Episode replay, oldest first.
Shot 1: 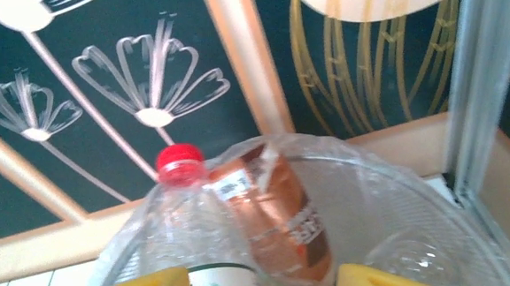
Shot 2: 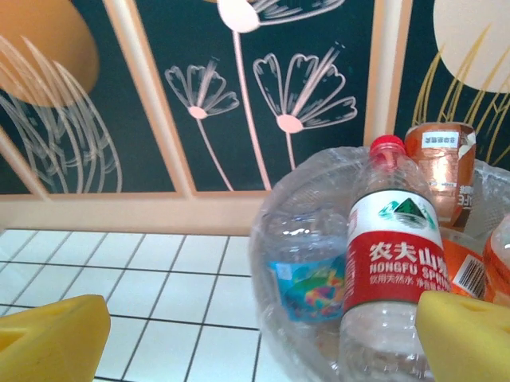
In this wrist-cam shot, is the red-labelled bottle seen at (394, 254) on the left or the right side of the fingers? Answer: right
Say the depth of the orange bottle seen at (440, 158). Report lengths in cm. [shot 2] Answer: 26.5
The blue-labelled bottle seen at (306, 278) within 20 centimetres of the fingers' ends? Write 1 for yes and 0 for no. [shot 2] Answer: 1
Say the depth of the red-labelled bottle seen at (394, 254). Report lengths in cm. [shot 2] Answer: 18.5
